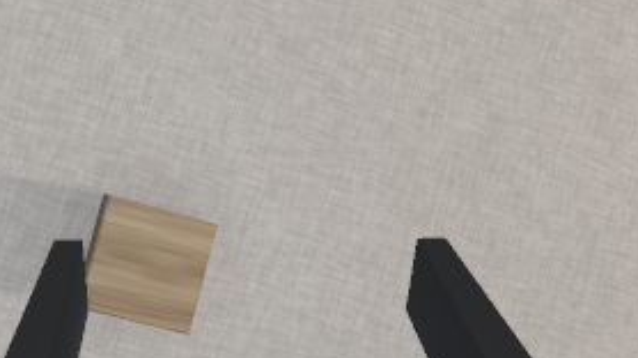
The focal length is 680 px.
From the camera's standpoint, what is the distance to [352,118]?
15.09 inches

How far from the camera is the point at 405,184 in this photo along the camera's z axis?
39.4cm

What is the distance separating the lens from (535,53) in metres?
0.424

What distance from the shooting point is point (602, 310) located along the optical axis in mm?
437

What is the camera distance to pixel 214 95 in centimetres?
35.6

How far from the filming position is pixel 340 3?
38.1 cm

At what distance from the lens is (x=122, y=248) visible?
28.8 centimetres
